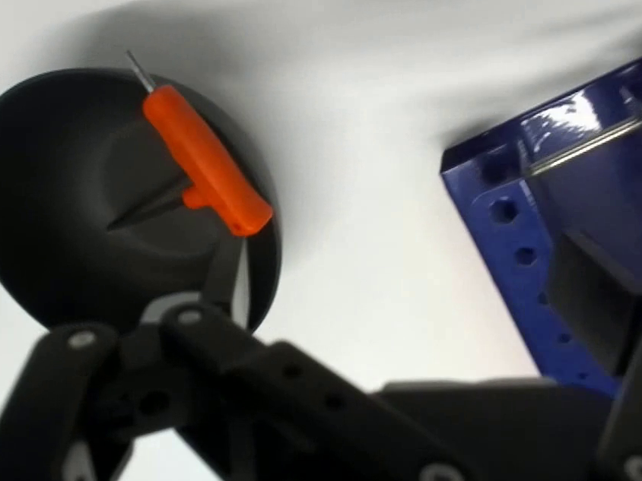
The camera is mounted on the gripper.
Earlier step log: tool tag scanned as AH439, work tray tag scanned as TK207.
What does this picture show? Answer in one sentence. A close view from a gripper shows an orange-handled tool at a black bowl, with a blue holed object nearby on a white surface.
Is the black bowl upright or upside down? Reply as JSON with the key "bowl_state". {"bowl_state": "upright"}
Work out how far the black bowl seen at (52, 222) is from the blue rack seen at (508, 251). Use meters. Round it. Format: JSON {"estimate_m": 0.28}
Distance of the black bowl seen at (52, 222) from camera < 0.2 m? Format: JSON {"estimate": false}
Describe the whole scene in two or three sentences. A black bowl sits on a white surface at the left, with an orange-handled tool with a metal shaft held over it. On the right is a glossy blue object with a row of holes and a metal rod. Dark gripper parts fill the bottom of the view.
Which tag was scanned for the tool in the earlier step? The tool's tag was scanned as AH439.
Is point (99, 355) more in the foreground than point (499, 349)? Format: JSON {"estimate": true}
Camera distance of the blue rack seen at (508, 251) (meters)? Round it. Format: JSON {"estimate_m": 0.27}
